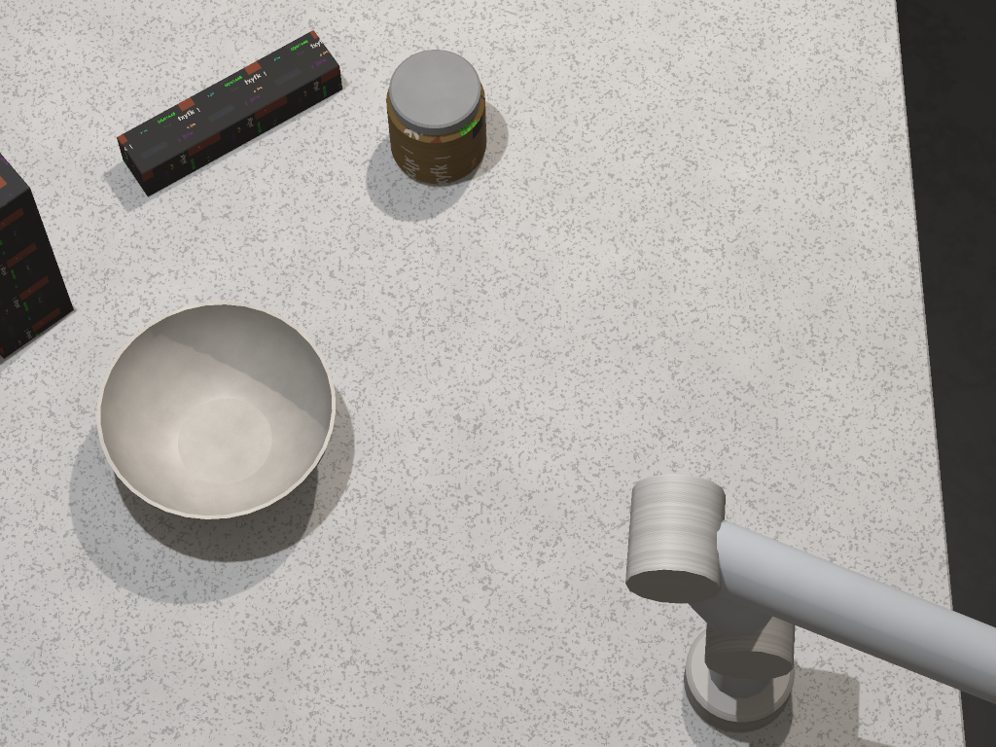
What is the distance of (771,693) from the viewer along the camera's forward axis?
1.982 m

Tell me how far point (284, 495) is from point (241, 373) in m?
0.149

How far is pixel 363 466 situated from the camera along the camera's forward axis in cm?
210.4

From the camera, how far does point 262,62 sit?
221.9cm

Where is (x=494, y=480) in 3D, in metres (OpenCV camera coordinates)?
(-0.003, 0.085, 2.097)

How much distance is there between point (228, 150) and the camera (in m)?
2.224

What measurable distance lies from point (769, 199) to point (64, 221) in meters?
0.593

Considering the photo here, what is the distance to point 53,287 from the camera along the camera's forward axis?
211.5cm

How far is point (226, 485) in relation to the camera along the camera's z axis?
2093mm

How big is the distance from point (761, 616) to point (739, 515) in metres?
0.240

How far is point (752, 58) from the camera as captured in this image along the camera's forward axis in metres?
2.261

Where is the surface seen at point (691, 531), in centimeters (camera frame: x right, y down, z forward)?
(12.8, 10.5, 173.4)

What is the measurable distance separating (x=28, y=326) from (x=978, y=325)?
1.212 metres

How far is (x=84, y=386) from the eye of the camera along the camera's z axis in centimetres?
213.7

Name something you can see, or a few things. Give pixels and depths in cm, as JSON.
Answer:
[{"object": "box", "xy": [230, 113], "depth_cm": 219.9}, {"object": "jar", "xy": [437, 117], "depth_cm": 213.1}]

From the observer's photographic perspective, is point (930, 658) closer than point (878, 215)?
Yes

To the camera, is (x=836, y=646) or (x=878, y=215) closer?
(x=836, y=646)

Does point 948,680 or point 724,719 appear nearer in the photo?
point 948,680
